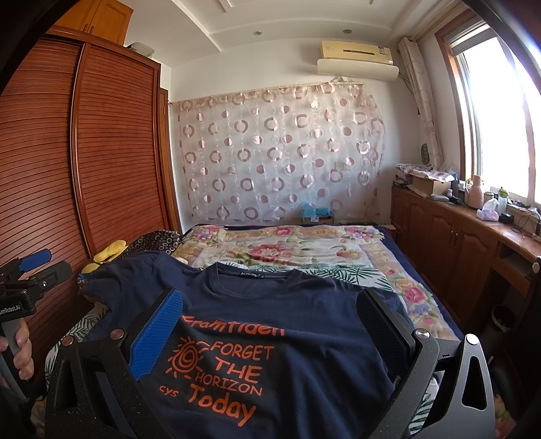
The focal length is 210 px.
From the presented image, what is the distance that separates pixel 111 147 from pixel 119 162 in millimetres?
113

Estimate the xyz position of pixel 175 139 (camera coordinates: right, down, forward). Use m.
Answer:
(-1.089, -1.072, 2.118)

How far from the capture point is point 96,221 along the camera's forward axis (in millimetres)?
806

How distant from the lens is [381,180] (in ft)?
6.063

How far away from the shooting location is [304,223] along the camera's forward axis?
77.68 inches

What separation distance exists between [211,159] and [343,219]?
1.516 meters

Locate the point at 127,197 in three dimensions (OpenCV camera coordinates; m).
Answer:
(-0.843, -0.202, 1.041)

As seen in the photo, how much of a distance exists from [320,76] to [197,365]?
235.9cm

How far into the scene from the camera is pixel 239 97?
73.62 inches

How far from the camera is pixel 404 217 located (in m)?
1.641

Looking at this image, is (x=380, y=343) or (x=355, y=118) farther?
(x=355, y=118)

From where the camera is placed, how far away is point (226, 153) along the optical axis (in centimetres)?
207.9

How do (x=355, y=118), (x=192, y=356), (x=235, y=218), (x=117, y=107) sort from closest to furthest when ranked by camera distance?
(x=192, y=356) → (x=117, y=107) → (x=355, y=118) → (x=235, y=218)

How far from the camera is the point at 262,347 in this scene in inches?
9.47

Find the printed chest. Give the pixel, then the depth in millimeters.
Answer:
(222, 378), 197 millimeters

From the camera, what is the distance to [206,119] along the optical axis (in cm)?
199.3

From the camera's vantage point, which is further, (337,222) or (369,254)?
(337,222)

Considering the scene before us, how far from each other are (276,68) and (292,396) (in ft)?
8.025
